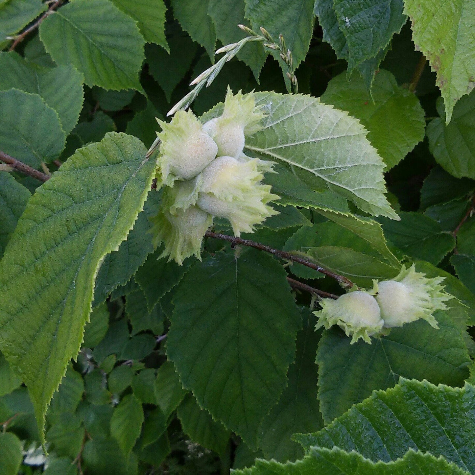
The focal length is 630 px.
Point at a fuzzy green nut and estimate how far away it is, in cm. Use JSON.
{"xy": [236, 193], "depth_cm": 22.3}
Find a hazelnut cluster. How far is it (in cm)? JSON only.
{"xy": [210, 176], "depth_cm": 22.8}
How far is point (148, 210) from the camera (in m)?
0.30
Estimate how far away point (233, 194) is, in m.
0.22
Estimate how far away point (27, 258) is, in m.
0.23
